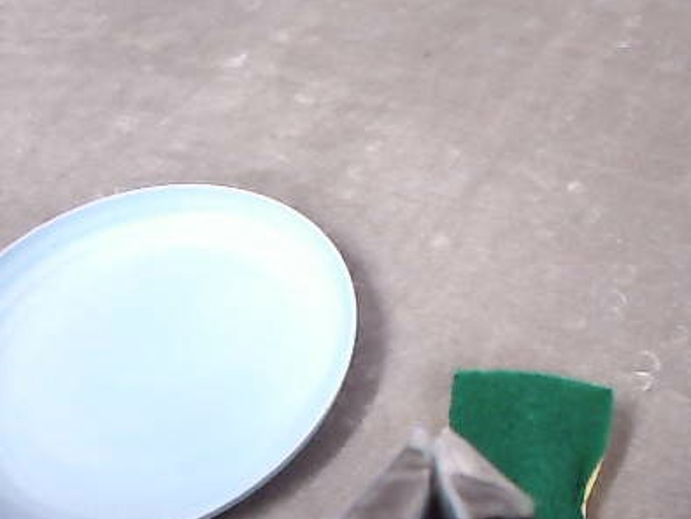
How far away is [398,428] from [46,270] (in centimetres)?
20.1

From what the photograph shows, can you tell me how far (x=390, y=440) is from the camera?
351 mm

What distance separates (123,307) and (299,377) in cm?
10.5

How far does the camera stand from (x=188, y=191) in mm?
438

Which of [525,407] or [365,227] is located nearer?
[525,407]

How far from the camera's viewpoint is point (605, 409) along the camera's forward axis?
303mm

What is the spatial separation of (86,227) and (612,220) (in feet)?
0.917

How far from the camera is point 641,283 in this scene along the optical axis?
0.387m

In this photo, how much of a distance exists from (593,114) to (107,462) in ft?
1.094

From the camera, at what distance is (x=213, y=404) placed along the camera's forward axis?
368 mm

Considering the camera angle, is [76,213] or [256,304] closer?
[256,304]

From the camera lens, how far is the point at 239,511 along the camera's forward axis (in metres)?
0.340

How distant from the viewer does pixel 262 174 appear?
0.482m

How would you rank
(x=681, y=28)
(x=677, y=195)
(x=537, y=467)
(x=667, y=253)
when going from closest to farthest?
(x=537, y=467) → (x=667, y=253) → (x=677, y=195) → (x=681, y=28)

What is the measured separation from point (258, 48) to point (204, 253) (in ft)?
0.659

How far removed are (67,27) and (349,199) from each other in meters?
0.291

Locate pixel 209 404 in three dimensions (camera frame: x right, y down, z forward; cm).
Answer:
(-6.2, 6.6, 36.8)

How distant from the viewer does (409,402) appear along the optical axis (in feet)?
1.191

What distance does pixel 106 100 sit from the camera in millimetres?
551

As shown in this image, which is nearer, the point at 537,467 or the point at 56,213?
the point at 537,467

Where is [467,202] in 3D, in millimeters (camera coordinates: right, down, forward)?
(69, -32, 444)

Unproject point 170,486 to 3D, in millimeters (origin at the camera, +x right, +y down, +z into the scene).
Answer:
(-73, 97, 342)

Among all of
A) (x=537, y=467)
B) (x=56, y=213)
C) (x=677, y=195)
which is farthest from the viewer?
(x=56, y=213)
